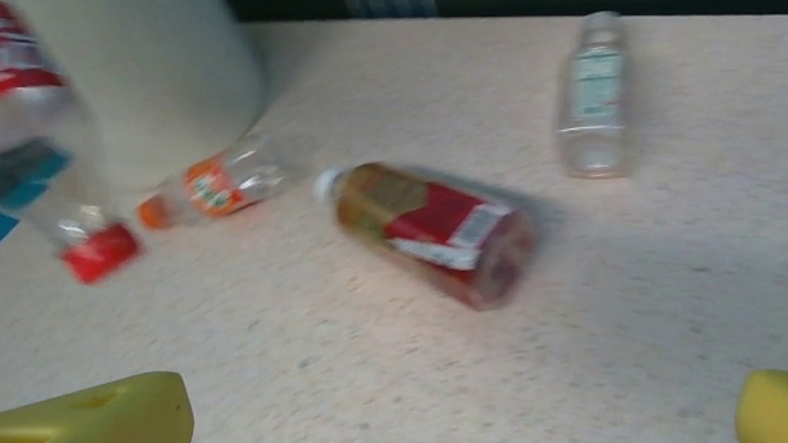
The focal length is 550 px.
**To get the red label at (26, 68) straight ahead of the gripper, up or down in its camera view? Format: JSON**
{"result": "up"}

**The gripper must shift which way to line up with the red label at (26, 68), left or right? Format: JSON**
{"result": "left"}

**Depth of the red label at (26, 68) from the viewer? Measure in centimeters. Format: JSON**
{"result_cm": 23.2}

